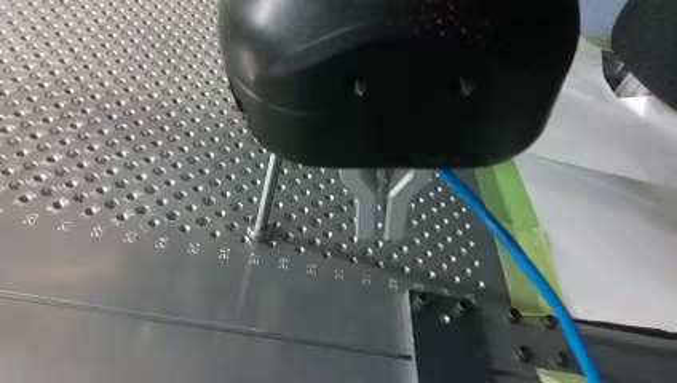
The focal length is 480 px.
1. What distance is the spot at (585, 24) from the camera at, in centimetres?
92.4 cm.
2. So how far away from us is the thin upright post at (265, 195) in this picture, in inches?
12.5 in.
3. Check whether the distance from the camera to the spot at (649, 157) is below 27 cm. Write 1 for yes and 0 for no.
0
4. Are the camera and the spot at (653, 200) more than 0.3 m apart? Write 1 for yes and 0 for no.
1
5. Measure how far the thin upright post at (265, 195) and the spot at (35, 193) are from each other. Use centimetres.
15.0 cm.
